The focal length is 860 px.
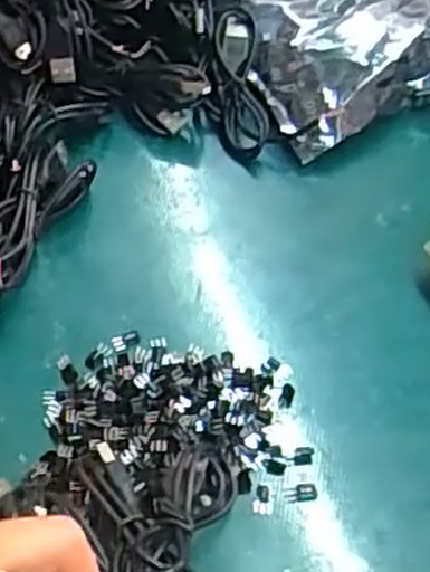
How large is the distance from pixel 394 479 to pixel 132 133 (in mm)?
219

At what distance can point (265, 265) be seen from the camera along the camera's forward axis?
404 mm

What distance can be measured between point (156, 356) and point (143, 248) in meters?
0.065

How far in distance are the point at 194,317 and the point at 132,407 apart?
0.186 feet

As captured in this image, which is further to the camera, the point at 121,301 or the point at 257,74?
the point at 257,74

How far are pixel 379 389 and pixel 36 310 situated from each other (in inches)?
6.03

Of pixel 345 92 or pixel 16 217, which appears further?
pixel 345 92

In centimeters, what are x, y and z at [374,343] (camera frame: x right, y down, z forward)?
(6.8, 2.5, 38.3)

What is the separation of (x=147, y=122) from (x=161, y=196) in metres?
0.048

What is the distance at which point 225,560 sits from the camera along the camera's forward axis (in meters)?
0.321

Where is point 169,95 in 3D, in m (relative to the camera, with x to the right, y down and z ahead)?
(-0.024, -0.098, 0.447)

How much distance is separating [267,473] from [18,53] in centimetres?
24.5

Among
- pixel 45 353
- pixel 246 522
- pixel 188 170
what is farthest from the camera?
pixel 188 170

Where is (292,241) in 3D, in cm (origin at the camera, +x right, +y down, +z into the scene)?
(3.6, -2.1, 41.4)

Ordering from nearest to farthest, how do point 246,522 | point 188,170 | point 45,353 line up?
point 246,522, point 45,353, point 188,170

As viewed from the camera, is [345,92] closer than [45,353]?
No

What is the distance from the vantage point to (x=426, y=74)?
460 millimetres

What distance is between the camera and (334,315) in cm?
39.0

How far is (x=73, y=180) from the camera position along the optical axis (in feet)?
1.353

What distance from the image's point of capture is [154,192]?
0.428m

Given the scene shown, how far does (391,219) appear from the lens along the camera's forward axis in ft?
1.397

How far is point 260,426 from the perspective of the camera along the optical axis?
350 millimetres

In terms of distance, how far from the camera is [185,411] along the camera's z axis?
0.346 metres
